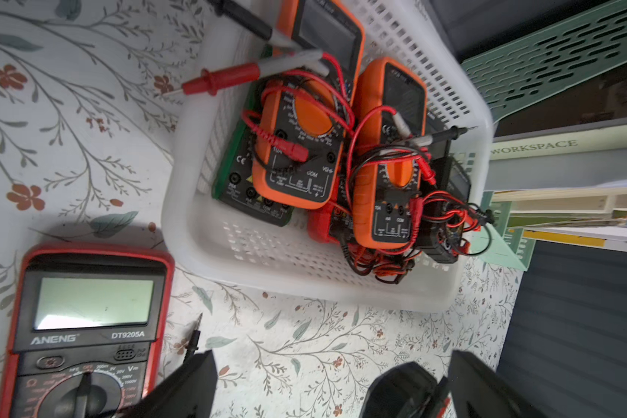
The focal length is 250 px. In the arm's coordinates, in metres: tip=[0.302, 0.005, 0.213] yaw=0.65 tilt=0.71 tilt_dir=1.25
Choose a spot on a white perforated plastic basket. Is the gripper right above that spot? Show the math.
White perforated plastic basket: at (229, 247)
Where the gripper would land: (249, 291)
Offset right in the image: about -0.006 m
Offset up in the image: about 0.026 m
Image right, in the arm's axes = (cos(yaw), sin(yaw)) = (cos(0.65), sin(0.65)) = (0.796, 0.605)
Image up, in the arm's axes = (-sin(yaw), cos(yaw)) = (-0.605, 0.796)
Move = offset right * image right + offset up * image up = -0.006 * (0.796, 0.605) + 0.026 * (-0.605, 0.796) = (-0.021, 0.017) m
New position = tip + move = (0.302, 0.005) + (-0.021, 0.017) = (0.281, 0.022) m
Length of the move = sqrt((-0.021)^2 + 0.017^2) = 0.027 m
Lined up (within 0.02 m)? 0.027 >= 0.02, so no
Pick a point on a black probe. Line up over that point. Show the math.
Black probe: at (191, 343)
Where the gripper would land: (249, 291)
Offset right in the image: about -0.028 m
Offset up in the image: about -0.069 m
Image right, in the arm's axes = (cos(yaw), sin(yaw)) = (cos(0.65), sin(0.65)) = (0.796, 0.605)
Image up, in the arm's axes = (-sin(yaw), cos(yaw)) = (-0.605, 0.796)
Move = offset right * image right + offset up * image up = -0.028 * (0.796, 0.605) + (-0.069) * (-0.605, 0.796) = (0.019, -0.072) m
New position = tip + move = (0.302, 0.005) + (0.019, -0.072) = (0.321, -0.067) m
Length of the move = sqrt(0.019^2 + (-0.072)^2) = 0.074 m
Lined up before moving (within 0.02 m)? 0.074 >= 0.02, so no
